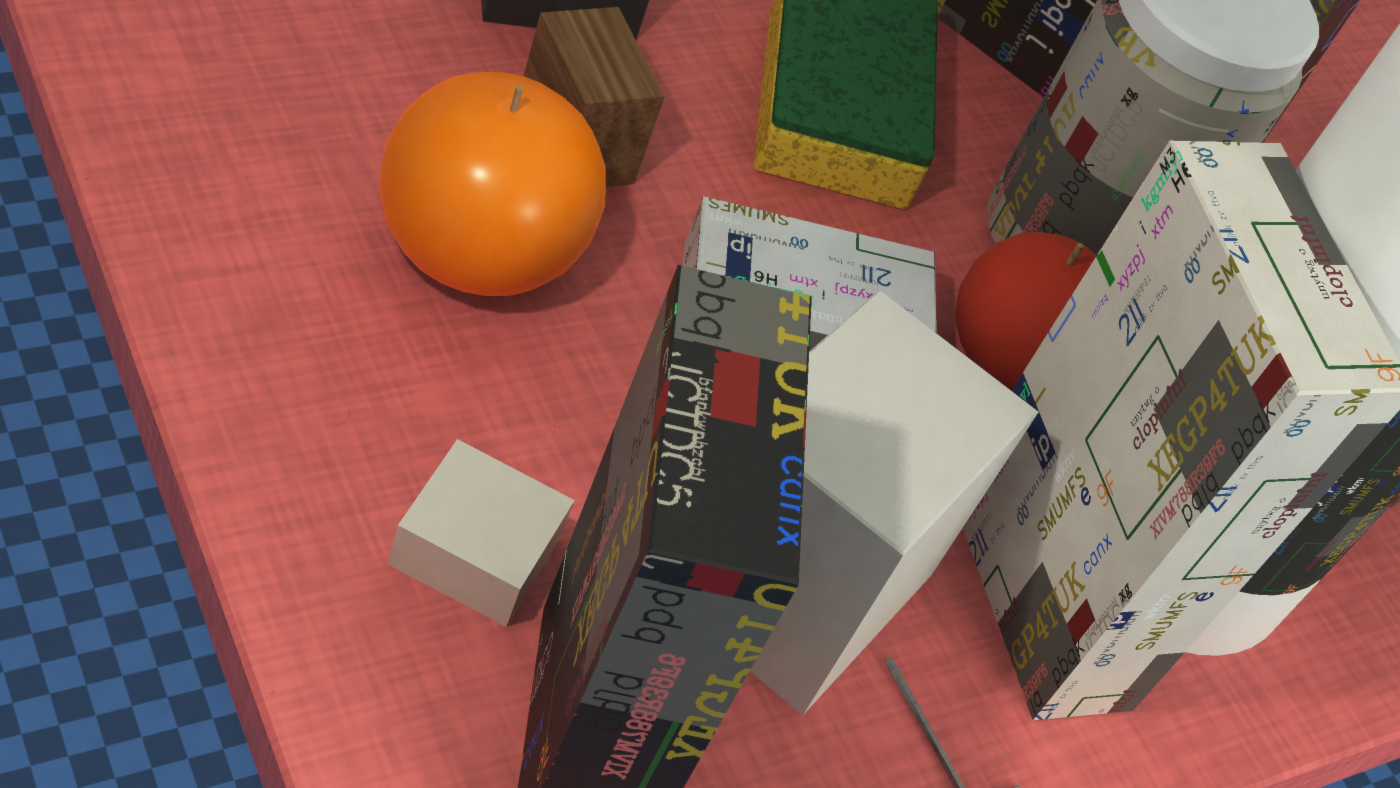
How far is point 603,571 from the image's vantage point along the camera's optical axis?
511 millimetres

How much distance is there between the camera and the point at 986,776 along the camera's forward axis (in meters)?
0.636

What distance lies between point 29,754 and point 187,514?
2.984ft

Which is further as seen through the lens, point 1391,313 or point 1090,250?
point 1090,250

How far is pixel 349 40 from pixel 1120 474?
350 millimetres

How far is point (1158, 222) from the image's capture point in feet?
1.896

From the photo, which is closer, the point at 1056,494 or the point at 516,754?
the point at 516,754

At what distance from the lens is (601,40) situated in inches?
28.85

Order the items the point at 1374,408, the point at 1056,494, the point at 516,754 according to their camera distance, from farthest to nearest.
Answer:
1. the point at 1056,494
2. the point at 516,754
3. the point at 1374,408

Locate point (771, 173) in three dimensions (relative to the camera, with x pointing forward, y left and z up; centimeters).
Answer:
(78.0, -2.8, 8.7)

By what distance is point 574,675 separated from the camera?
20.49 inches

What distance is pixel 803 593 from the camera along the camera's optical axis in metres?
0.597

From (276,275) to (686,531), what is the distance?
0.927 ft

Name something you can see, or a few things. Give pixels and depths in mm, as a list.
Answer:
- block [480, 532]: 614 mm
- sponge [850, 96]: 776 mm

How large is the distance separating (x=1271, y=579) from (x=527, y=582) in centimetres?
24.6

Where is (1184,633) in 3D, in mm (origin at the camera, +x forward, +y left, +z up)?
(626, -153, -76)

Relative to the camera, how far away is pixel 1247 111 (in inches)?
27.37

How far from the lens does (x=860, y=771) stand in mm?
625
